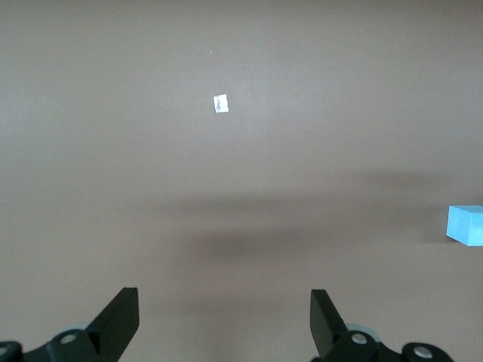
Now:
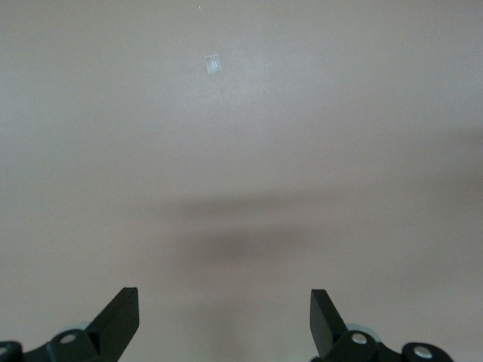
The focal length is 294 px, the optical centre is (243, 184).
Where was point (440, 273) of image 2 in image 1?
[428, 308]
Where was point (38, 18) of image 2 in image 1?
[62, 55]
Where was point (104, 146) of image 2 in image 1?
[114, 174]
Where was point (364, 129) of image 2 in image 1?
[359, 169]
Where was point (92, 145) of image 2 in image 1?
[103, 172]
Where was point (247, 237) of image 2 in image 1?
[245, 265]
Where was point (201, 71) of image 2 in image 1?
[209, 109]
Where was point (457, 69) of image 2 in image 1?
[447, 118]
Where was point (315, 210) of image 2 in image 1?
[311, 243]
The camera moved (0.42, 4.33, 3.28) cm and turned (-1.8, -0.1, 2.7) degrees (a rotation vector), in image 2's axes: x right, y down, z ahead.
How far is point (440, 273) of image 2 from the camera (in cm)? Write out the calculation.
In image 1: (428, 308)
Lens distortion: small
Corrected for the turn = (428, 308) rotated by (1.8, 0.1, -2.7) degrees = (432, 289)
Shift in y = 289 - 273 = 16 px
Pixels from centre = 289 - 184 = 105 px
Depth = (focal length * move down - pixels from centre * move ahead) / shift = (294 * 4.33 - 105 * 3.28) / 16 = (1273.02 - 344.4) / 16 = 928.62 / 16 = 58.0 cm
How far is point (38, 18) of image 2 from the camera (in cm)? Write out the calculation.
In image 1: (62, 55)
Lens distortion: small
Corrected for the turn = (62, 55) rotated by (1.8, 0.1, -2.7) degrees = (54, 53)
Shift in y = 53 - 18 = 35 px
Pixels from centre = 53 - 184 = -131 px
Depth = (focal length * move down - pixels from centre * move ahead) / shift = (294 * 4.33 - (-131) * 3.28) / 35 = (1273.02 - (-429.68)) / 35 = 1702.7 / 35 = 48.6 cm
